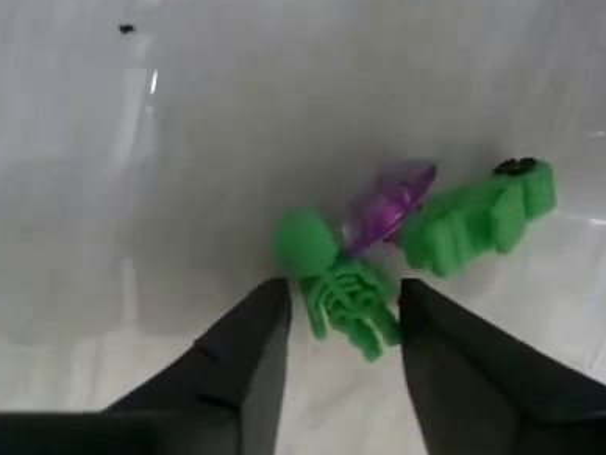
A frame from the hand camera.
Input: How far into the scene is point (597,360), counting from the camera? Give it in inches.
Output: The range from the camera to point (597,360) is 4.7 in.
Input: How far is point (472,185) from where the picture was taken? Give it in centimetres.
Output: The camera sees point (472,185) at a depth of 9.1 cm.
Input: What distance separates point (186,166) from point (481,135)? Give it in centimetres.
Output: Going straight from point (186,166) to point (481,135) covers 5.8 cm.
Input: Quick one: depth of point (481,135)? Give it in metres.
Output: The distance from the camera to point (481,135) is 0.100 m.
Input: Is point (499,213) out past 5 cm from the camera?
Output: yes
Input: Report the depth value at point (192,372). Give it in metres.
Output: Seen from the camera, point (192,372) lies at a depth of 0.067 m.
